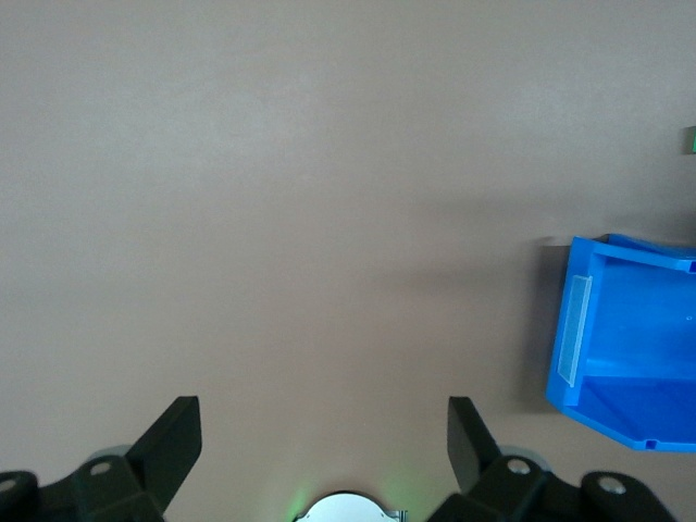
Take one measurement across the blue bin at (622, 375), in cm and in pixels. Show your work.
True size ≈ 27.0 cm
Opposite edges: (620, 235), (620, 442)
Size in the image = 442 - 235 = 207 px
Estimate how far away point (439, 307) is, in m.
0.623
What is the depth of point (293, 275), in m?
0.617
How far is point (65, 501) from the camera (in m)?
0.099
